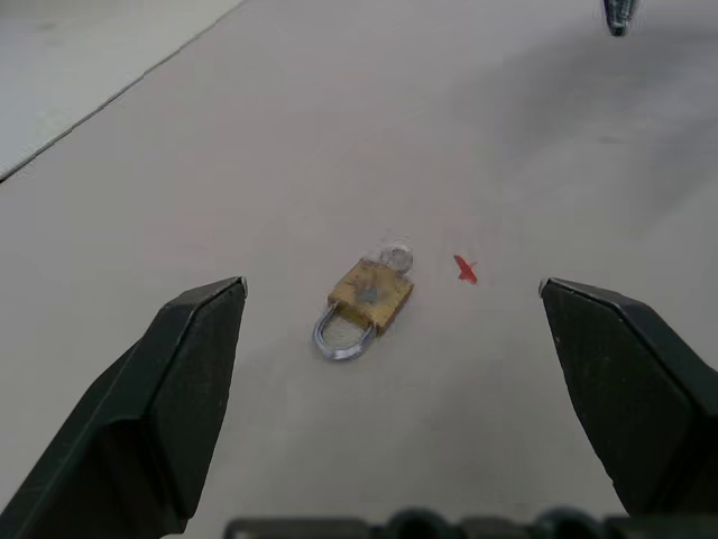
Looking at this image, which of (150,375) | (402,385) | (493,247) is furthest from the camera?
(493,247)

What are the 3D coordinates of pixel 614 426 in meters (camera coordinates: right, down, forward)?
(0.044, 0.027, 0.075)

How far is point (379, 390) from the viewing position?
0.144 metres

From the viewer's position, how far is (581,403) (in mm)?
86

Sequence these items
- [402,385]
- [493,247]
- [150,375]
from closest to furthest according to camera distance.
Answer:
[150,375]
[402,385]
[493,247]

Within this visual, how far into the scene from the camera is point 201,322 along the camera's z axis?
0.074 metres

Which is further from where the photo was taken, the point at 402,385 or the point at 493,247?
the point at 493,247

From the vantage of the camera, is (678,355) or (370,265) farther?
(370,265)

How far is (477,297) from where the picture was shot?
16.8 cm

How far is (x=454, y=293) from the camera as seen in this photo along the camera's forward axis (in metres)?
0.170

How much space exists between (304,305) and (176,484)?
10.4 centimetres

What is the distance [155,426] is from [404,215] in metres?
0.153

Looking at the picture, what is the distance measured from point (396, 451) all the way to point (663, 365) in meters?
0.077

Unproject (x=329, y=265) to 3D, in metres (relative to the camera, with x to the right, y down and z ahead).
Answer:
(-0.012, -0.002, 0.179)

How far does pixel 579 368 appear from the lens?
0.284 ft

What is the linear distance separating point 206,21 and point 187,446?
1.129 ft

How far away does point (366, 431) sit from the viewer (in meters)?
0.131

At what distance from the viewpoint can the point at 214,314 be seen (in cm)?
8.1

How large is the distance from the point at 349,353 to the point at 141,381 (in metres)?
0.097

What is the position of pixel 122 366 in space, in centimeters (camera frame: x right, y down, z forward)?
(-3.6, 1.4, 6.6)

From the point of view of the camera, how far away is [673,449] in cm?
6.2

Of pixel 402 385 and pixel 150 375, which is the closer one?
pixel 150 375
